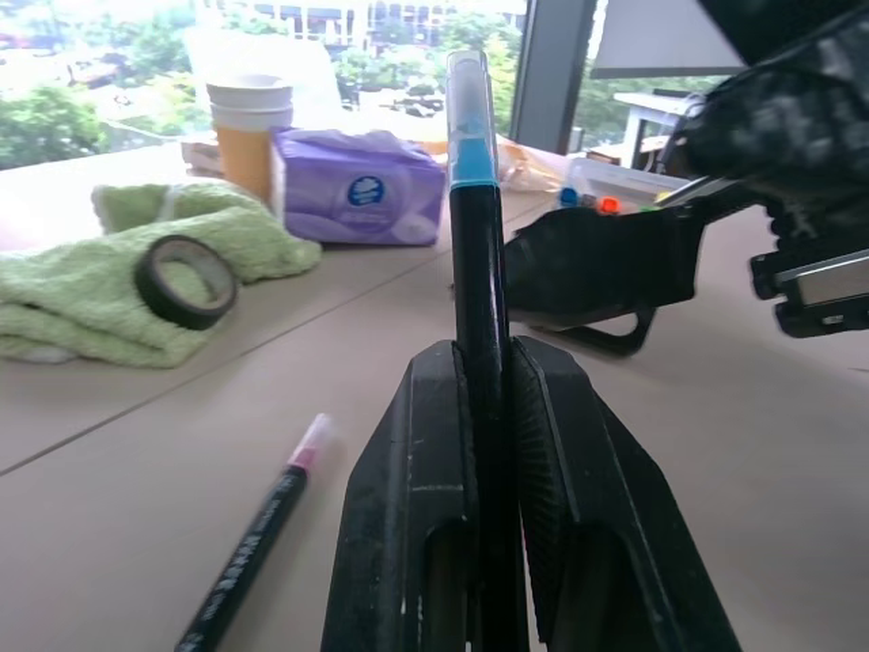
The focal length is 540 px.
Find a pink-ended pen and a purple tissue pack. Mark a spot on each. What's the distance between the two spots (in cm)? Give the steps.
Pink-ended pen: pixel (224, 598), depth: about 15.9 cm
Purple tissue pack: pixel (367, 189), depth: about 36.4 cm
Gap in the image plane: about 17.7 cm
Depth gap = 36.4 - 15.9 = 20.5 cm
Distance = sqrt(gap in the image plane^2 + depth gap^2) = sqrt(17.7^2 + 20.5^2) = 27.1 cm
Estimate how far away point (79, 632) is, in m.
0.153
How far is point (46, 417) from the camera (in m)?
0.227
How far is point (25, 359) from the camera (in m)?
0.256
